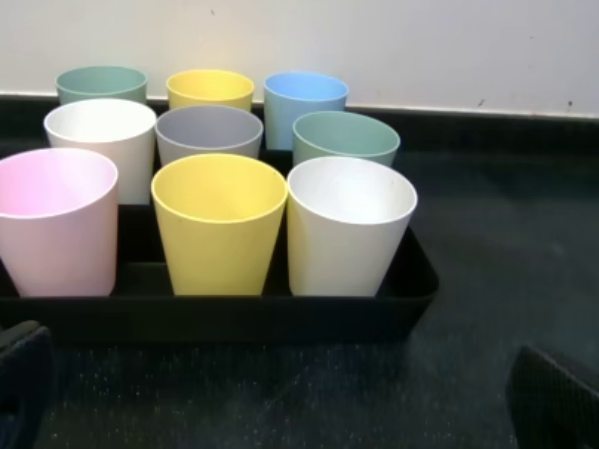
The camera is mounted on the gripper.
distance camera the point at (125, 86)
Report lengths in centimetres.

Depth: 40.9 centimetres.

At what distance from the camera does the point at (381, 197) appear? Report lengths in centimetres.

Roughly 29.9 centimetres from the viewpoint.

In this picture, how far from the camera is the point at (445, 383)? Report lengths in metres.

Around 0.281 metres.

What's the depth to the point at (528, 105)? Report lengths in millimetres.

Its depth is about 531 millimetres.

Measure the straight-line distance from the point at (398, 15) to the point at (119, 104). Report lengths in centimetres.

It's about 27.2 centimetres.

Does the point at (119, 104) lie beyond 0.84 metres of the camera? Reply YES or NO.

NO

